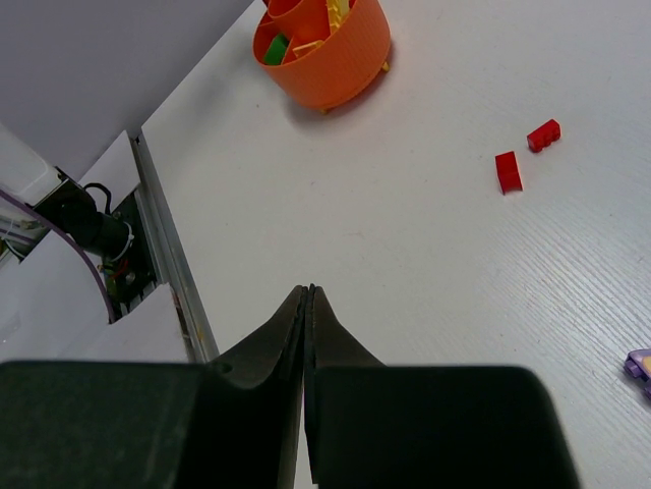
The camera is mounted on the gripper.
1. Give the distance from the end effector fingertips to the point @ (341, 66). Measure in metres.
0.354
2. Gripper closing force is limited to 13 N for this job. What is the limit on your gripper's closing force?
My gripper's closing force is limited to 13 N.
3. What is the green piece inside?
The orange container
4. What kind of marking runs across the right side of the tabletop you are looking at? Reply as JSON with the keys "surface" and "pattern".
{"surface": "tabletop", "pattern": "fine parallel lines"}
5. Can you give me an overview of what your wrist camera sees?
A pale tabletop holds an orange container with colourful pieces inside, two small red pieces, and part of a purple object at the right edge. Dark gripper fingers fill the bottom of the view. On the left, beyond the table edge, there is some white and black equipment with a cable.
